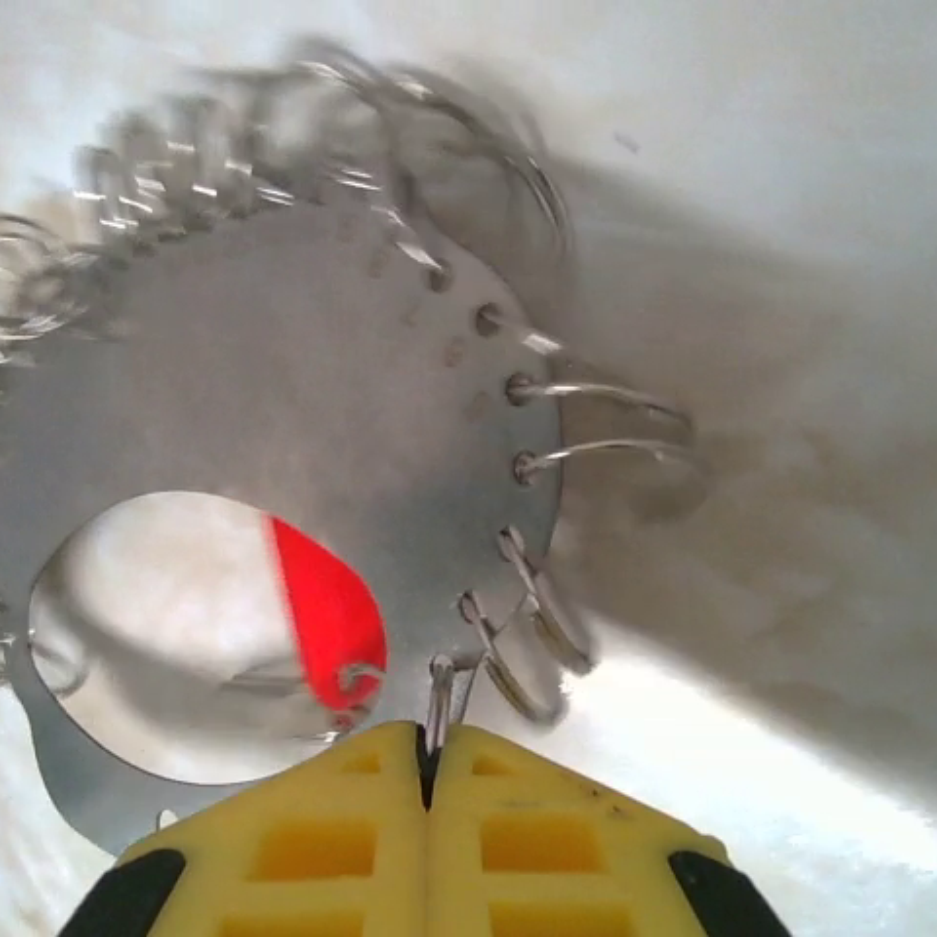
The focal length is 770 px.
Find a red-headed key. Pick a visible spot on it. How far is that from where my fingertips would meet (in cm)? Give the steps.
Where the fingertips would meet: at (431, 766), depth ≈ 9.3 cm
Red-headed key: at (325, 615), depth ≈ 13.9 cm
Forward = object depth − fingertip depth = 13.9 − 9.3 = 4.6 cm
Right of the fingertips ≈ -1.9 cm
Down from the fingertips ≈ -1.0 cm
Distance = √(forward² + right² + down²) = √(4.6² + (-1.9)² + (-1.0)²) = 5.1 cm
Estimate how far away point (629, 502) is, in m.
0.108
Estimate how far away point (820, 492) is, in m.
0.095
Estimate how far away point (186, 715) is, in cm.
17.0
